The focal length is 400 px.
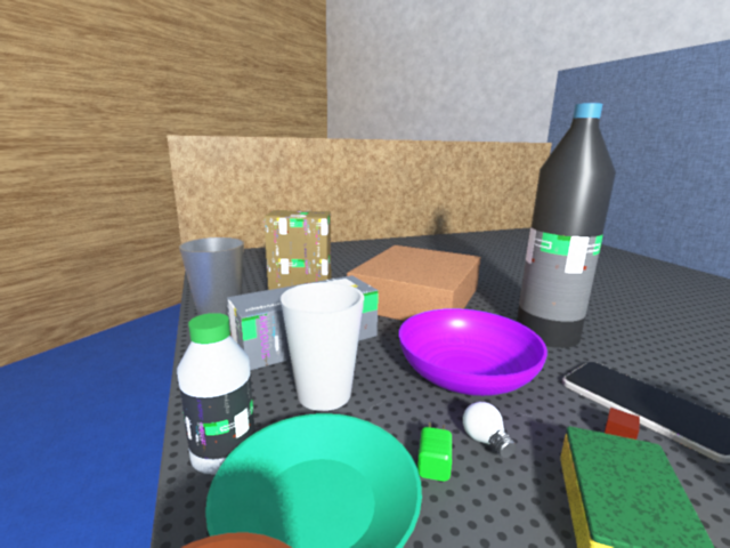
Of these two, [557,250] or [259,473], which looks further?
[557,250]

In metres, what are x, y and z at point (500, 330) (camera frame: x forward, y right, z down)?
(0.522, 0.176, 0.074)

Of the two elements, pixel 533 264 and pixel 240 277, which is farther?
pixel 240 277

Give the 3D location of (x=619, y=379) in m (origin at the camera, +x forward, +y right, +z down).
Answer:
(0.462, 0.294, 0.122)

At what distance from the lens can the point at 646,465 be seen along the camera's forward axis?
0.304m

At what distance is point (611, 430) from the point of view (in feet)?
1.212

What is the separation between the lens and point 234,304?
19.34 inches

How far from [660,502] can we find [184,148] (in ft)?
3.169

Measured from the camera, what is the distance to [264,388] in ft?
1.464

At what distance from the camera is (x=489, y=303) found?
695mm

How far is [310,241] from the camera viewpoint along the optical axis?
632 mm

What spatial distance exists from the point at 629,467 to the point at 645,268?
758mm

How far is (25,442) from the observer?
4.914ft

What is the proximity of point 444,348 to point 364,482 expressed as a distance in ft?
0.780

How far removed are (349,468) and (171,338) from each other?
7.360 ft

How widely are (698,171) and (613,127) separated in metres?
0.250

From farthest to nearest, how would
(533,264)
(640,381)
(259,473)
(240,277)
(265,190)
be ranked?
1. (265,190)
2. (240,277)
3. (533,264)
4. (640,381)
5. (259,473)

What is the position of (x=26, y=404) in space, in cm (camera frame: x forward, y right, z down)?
(170.5, -144.2, 55.7)

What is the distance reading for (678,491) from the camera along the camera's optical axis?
28.1 cm

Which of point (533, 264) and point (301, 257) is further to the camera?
point (301, 257)

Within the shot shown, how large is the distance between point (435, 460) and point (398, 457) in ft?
0.096

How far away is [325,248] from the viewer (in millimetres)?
635

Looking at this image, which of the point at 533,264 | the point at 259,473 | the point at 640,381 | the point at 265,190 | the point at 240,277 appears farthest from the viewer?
the point at 265,190
